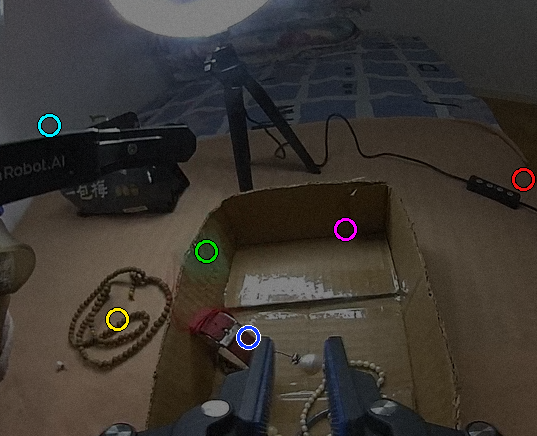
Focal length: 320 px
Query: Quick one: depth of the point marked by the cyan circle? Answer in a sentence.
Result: The point marked by the cyan circle sits about 26.7 in away.
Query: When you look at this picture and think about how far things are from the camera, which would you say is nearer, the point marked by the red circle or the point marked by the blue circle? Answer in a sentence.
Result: The point marked by the blue circle is closer.
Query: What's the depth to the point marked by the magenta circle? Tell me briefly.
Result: Looks like 12.0 in.
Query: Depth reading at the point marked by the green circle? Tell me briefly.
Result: 10.9 in.
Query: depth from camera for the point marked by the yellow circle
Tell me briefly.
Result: Roughly 12.0 in from the viewpoint.
